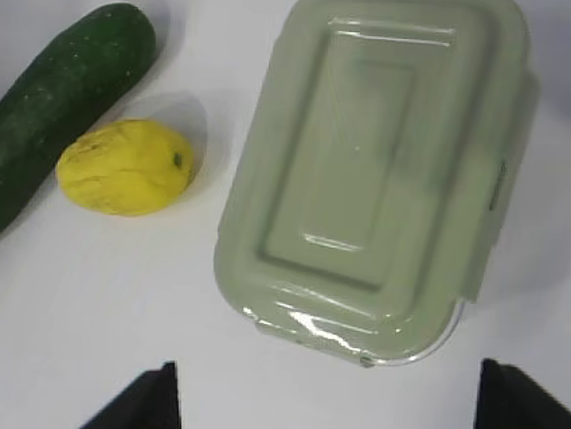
If the right half of the photo were blacked out, could you still see the lemon? Format: JSON
Answer:
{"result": "yes"}
If the robot shifts sideways to the camera's left, does it go away from or toward the cucumber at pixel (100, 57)? Format: JSON
Answer:
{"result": "toward"}
To get the cucumber out of the picture by the longest sideways route, do I slide it right or left? Format: JSON
Answer:
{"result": "right"}
Turning the picture 90 degrees anticlockwise into portrait, which half would hold the lemon, the bottom or top? Format: JSON
Answer:
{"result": "bottom"}
